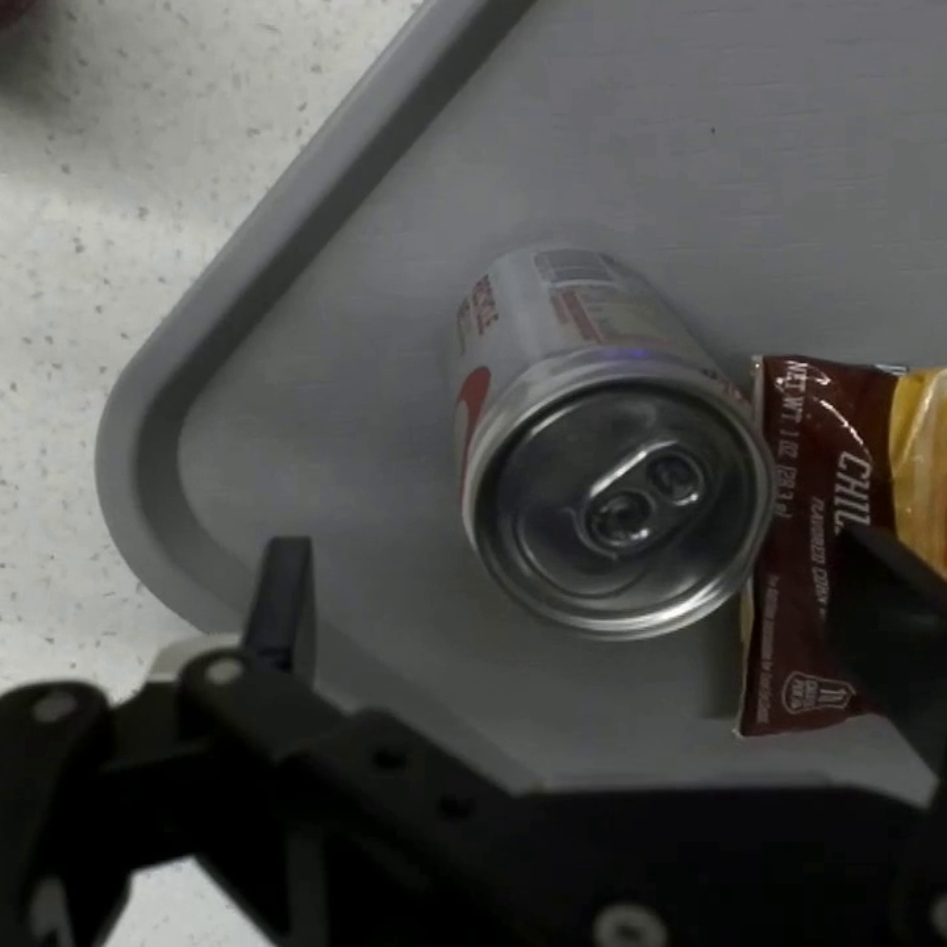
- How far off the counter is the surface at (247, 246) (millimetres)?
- 19mm
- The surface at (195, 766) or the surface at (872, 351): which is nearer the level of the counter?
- the surface at (872, 351)
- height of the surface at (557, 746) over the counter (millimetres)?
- 0mm
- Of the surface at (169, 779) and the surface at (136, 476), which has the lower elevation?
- the surface at (136, 476)
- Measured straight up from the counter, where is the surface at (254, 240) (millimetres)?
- 19mm
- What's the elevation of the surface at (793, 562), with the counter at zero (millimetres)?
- 30mm
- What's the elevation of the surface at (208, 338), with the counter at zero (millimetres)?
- 16mm
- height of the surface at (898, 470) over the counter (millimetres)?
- 36mm
